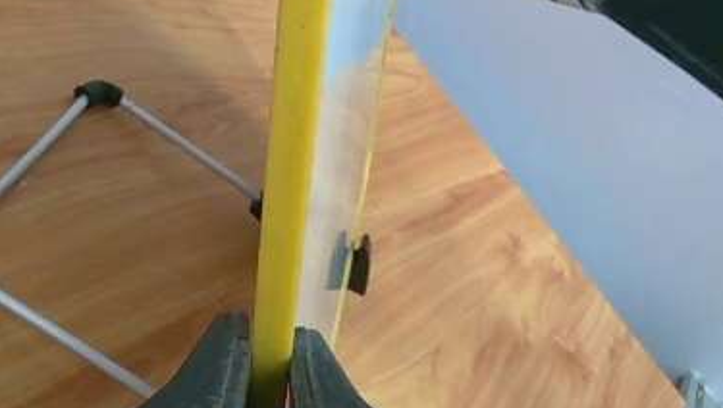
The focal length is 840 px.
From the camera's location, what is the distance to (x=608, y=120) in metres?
0.803

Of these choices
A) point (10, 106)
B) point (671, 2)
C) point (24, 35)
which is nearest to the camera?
point (671, 2)

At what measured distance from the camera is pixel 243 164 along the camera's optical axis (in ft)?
1.479

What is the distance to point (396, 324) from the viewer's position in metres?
0.467

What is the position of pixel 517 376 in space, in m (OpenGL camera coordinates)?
(0.097, -0.110, -0.539)

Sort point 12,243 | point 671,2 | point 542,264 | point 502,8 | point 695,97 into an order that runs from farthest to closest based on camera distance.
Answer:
point 502,8 > point 695,97 > point 542,264 > point 12,243 > point 671,2

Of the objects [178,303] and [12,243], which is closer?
[12,243]

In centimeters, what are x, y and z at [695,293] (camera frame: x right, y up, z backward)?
(30.5, -8.4, -80.2)

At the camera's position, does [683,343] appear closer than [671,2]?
No

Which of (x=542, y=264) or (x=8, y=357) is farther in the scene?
(x=542, y=264)

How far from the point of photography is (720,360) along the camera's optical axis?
31.76 inches

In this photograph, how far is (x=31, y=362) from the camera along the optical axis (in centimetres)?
27.1

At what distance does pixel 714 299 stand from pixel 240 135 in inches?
20.75

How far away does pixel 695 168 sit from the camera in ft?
2.563

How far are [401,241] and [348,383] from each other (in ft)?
1.390

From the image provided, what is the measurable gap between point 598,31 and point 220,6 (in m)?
0.394

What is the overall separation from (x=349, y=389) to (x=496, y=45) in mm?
753

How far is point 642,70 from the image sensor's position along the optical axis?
0.784m

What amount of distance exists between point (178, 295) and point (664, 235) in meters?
0.578

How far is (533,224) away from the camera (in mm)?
744

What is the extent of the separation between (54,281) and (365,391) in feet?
0.551

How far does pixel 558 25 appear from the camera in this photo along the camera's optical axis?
2.639ft

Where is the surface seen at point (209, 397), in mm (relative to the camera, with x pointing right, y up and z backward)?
(-19, -24, -100)
